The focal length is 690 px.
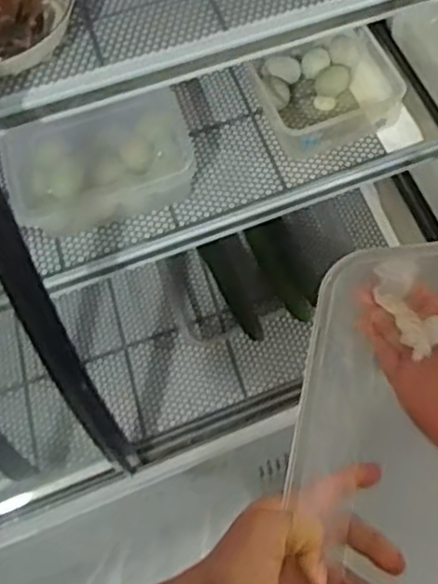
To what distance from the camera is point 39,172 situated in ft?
3.13

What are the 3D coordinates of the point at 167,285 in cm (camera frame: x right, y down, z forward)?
(-8.5, -1.8, 122.3)

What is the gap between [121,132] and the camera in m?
1.01

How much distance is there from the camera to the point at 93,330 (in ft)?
3.96

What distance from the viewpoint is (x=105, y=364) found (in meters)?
1.20

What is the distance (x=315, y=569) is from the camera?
0.44 meters

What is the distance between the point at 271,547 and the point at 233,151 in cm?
68.3

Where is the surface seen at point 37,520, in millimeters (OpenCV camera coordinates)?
(-248, 306, 1116)

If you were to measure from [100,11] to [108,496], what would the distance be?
0.68 m

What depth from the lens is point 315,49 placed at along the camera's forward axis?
103.8 centimetres

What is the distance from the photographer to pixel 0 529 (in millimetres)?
1116

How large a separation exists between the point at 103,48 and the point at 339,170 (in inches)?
15.28

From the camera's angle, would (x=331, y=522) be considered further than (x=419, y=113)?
No

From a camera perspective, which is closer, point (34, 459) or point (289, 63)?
point (289, 63)

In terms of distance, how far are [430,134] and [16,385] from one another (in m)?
0.76

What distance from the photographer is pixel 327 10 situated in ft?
2.57

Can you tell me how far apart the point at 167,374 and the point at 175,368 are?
0.01m

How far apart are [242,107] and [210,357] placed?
0.41 m

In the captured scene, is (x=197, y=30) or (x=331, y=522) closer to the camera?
(x=331, y=522)

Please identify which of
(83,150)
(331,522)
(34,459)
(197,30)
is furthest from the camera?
(34,459)

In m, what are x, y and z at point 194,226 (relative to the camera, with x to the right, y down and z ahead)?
(-0.033, -0.095, 0.989)

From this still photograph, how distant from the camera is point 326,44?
103.7 centimetres

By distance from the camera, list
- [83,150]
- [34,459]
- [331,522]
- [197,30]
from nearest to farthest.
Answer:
[331,522], [197,30], [83,150], [34,459]
